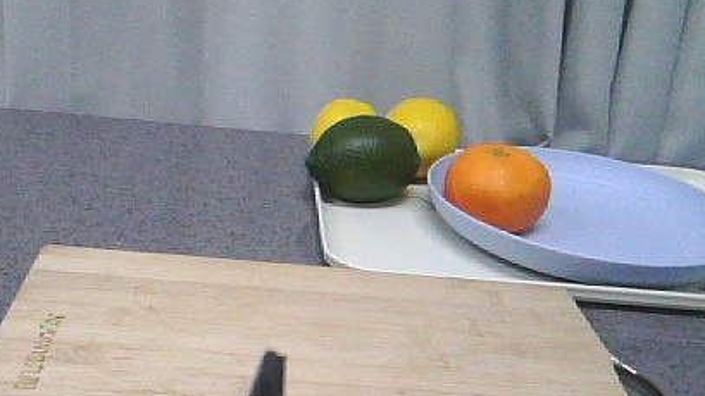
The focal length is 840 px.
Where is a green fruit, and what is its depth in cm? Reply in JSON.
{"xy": [366, 159], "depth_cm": 63.8}
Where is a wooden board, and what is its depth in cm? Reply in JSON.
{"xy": [118, 343], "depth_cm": 43.5}
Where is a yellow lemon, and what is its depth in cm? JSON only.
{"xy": [431, 119], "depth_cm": 70.5}
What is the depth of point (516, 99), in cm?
81.7
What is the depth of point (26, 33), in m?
0.785
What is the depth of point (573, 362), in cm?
45.6
